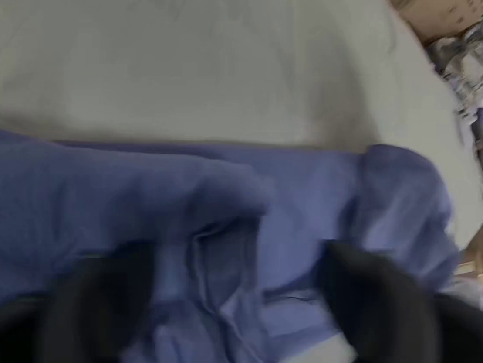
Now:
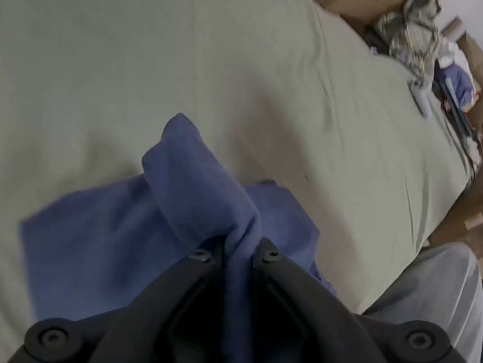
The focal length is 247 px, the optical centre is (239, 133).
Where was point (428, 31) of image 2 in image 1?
[482, 66]
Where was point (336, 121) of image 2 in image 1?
[407, 118]
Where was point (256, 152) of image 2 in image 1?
[345, 121]
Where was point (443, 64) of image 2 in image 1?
[482, 104]
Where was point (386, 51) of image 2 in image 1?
[441, 72]
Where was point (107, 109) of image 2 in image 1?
[189, 13]
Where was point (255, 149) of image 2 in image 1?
[343, 116]
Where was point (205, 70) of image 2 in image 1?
[300, 16]
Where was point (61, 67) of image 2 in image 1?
out of view
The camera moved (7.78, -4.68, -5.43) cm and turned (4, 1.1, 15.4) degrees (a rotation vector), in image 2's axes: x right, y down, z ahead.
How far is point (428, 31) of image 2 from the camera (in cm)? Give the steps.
Match in image 1: (482, 66)
Lens distortion: too large to triangulate
Estimated depth ≈ 58.7 cm
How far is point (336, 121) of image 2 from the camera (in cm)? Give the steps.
Match in image 1: (407, 118)
Lens distortion: too large to triangulate
Estimated depth ≈ 37.8 cm
